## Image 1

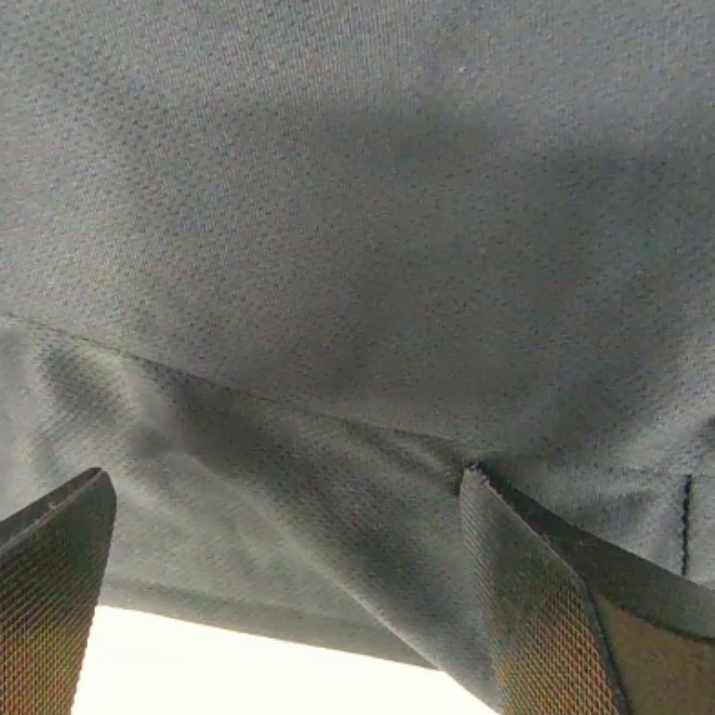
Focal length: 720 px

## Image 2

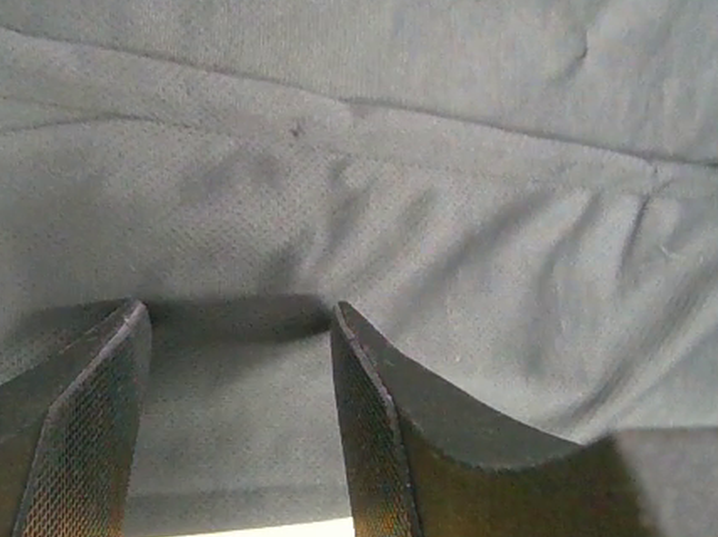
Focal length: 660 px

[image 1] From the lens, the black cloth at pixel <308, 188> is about 11 centimetres away.
